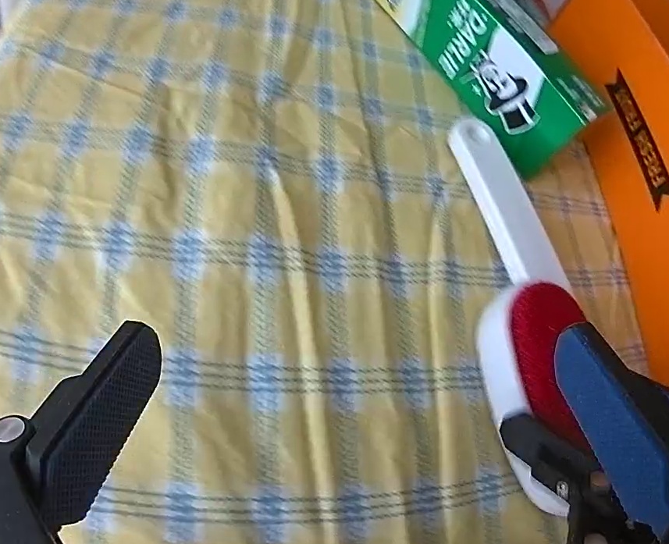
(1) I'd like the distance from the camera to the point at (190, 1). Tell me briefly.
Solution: The depth is 234 mm.
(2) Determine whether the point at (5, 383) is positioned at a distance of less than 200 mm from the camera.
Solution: yes
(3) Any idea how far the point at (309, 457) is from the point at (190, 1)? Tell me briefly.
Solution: 240 mm or so.
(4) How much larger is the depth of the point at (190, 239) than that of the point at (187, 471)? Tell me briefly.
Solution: Approximately 34 mm.
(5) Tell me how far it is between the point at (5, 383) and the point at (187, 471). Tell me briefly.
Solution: Close to 71 mm.
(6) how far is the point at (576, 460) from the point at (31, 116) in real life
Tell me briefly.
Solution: About 255 mm.
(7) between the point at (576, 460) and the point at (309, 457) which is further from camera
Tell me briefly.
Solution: My answer is the point at (309, 457).
